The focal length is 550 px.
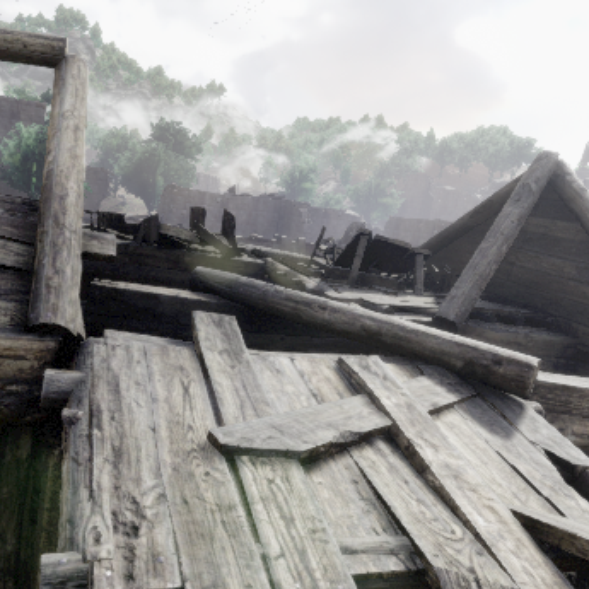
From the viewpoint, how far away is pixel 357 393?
17.5 ft

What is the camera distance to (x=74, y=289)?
5.11 meters

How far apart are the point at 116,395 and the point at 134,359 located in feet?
1.96

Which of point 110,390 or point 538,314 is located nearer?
point 110,390

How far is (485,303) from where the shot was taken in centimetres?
1153

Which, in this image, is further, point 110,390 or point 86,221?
point 86,221

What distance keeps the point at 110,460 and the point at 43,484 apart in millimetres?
1824

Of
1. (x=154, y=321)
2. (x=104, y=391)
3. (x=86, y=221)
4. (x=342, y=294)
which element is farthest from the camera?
(x=86, y=221)

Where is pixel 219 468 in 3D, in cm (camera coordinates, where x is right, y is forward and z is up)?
(-53, 371, -122)

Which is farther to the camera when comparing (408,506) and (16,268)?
(16,268)

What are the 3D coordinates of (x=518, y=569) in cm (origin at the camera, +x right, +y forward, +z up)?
(140, 358, -175)

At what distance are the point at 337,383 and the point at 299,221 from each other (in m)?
41.5

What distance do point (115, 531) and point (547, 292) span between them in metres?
10.4

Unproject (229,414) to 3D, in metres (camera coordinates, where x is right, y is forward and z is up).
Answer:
(-0.53, 4.29, -0.96)

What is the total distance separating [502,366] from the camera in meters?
6.01

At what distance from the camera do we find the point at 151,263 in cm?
1124

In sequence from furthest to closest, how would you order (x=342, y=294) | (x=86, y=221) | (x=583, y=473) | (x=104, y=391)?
1. (x=86, y=221)
2. (x=342, y=294)
3. (x=583, y=473)
4. (x=104, y=391)

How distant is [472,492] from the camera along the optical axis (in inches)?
166

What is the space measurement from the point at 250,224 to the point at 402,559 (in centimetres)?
4581

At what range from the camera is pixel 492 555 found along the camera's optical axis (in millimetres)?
3638

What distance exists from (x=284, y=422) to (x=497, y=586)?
178 cm

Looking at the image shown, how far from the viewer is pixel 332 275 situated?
11.9 m

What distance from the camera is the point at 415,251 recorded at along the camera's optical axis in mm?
11109
